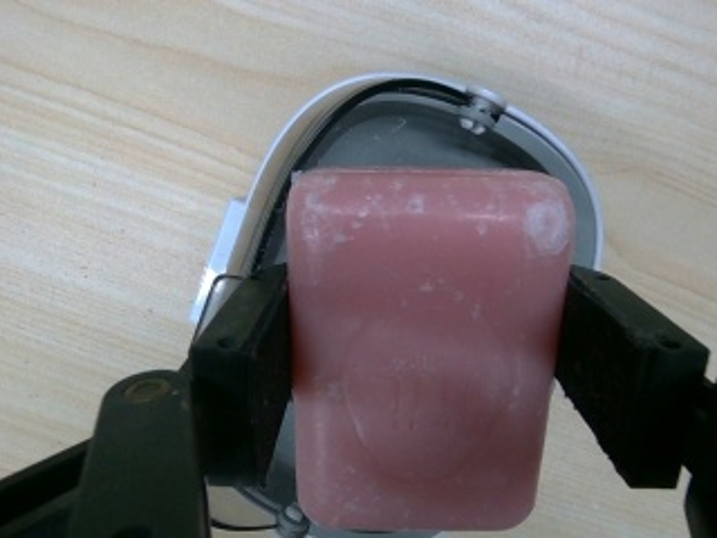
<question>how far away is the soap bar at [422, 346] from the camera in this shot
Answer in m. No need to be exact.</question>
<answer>0.08</answer>
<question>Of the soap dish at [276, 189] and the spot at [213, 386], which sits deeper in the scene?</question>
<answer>soap dish at [276, 189]</answer>
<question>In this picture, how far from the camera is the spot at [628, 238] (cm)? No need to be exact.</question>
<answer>16</answer>
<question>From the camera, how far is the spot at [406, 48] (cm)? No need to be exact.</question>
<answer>15</answer>
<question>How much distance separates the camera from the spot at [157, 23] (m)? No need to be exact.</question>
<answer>0.16</answer>
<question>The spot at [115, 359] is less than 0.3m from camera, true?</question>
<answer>Yes.</answer>
